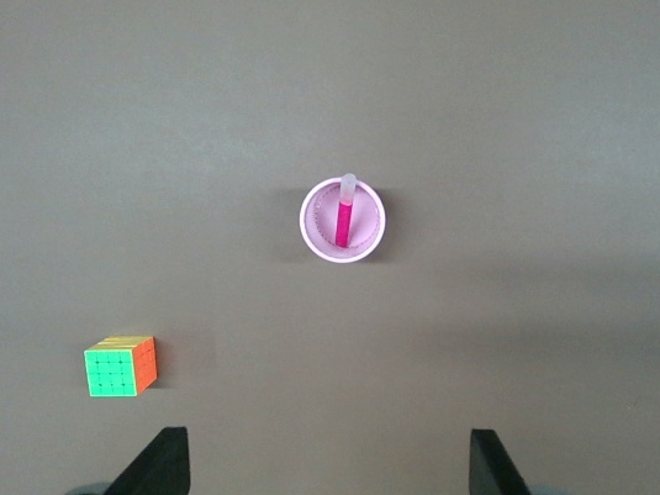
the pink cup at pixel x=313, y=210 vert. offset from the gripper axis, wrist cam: Up 4.1 in
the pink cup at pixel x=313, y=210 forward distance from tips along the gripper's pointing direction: 15.9 in
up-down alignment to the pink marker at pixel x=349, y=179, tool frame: Up 5.2 in
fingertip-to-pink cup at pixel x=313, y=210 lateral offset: Left 1.7 in
